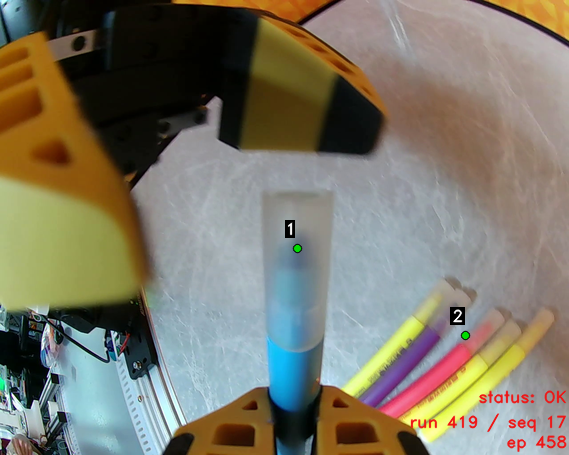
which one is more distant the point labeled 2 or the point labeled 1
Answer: For the point labeled 2 versus the point labeled 1, the deeper object is the point labeled 2.
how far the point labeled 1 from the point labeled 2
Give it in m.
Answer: The point labeled 1 and the point labeled 2 are 0.190 m apart.
